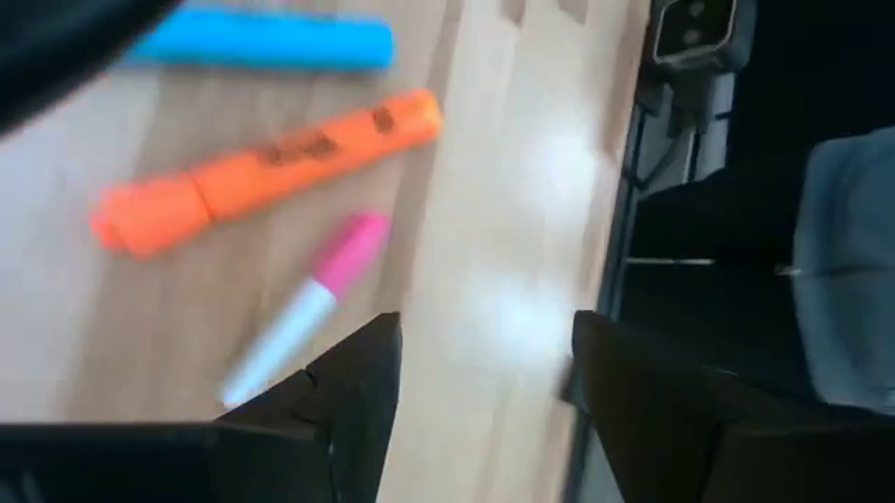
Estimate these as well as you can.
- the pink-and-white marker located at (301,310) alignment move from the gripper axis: 68 millimetres to the left / 25 millimetres down.
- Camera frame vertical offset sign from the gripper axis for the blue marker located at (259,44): Up.
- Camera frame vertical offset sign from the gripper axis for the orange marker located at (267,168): Up.
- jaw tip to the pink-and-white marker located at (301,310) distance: 95 millimetres.
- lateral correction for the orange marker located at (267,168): 76 millimetres to the left.
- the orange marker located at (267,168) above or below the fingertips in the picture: Above.
